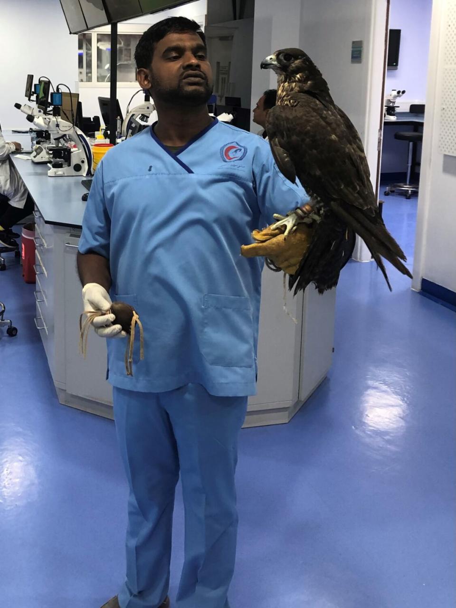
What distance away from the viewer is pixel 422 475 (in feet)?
8.09

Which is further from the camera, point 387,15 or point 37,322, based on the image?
point 387,15

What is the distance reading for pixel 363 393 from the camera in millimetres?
3125

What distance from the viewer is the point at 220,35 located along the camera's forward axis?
5469mm

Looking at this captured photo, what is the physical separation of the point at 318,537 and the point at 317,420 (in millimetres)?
806

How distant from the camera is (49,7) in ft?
29.7

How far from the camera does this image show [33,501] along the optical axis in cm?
226

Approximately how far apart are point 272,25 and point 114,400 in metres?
4.31

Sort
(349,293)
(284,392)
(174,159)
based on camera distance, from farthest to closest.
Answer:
(349,293)
(284,392)
(174,159)

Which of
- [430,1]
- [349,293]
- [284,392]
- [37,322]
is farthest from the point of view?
[430,1]

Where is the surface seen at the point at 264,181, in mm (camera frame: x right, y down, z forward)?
(78, -265, 1400)

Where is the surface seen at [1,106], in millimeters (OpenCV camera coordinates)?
(-3180, -2773, 9117)

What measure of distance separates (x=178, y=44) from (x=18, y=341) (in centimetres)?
269

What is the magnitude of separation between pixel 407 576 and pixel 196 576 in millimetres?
728

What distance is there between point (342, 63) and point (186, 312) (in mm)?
4216

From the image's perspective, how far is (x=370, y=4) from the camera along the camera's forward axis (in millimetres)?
4684

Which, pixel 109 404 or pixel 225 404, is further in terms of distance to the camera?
pixel 109 404

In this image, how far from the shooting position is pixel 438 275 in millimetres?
4422

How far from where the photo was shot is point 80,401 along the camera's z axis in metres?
2.97

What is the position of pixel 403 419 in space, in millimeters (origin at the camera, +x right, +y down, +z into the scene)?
(778, 514, 2885)

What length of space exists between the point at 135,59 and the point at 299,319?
4.91ft

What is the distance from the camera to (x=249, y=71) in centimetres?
536

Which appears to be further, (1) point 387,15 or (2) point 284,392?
(1) point 387,15
